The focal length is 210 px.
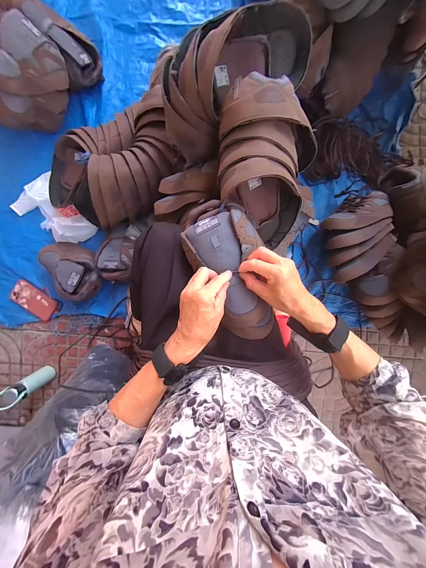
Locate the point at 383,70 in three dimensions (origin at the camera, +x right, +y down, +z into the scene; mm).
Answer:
(561, -702, 677)

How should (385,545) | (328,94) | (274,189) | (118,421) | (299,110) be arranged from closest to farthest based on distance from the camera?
(385,545) < (118,421) < (299,110) < (274,189) < (328,94)

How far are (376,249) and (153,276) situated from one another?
1.962 feet

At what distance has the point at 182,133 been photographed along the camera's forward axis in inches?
16.09

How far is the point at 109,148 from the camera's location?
0.593m

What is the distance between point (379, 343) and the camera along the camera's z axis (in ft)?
2.274

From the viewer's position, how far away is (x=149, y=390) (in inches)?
10.53

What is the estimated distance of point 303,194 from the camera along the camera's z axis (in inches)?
23.39

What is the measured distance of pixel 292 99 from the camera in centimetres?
33.3

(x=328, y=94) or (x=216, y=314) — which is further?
(x=328, y=94)

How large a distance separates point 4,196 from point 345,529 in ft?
3.824

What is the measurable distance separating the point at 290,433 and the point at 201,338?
149 millimetres

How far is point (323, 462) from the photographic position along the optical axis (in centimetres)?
20.5

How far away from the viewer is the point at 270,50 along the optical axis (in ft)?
1.236

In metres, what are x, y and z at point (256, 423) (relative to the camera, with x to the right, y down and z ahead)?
(0.052, 0.169, 0.248)

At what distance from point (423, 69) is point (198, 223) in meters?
1.130

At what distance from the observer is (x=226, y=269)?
332 millimetres

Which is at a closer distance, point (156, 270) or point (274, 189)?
point (156, 270)

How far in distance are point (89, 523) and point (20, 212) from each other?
0.928 metres

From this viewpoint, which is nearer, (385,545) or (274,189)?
(385,545)

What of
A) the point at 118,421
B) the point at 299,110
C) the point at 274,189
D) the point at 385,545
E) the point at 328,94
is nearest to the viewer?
the point at 385,545

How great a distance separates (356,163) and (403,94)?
0.269 metres

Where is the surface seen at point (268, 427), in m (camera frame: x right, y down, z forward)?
(0.066, 0.171, 0.245)
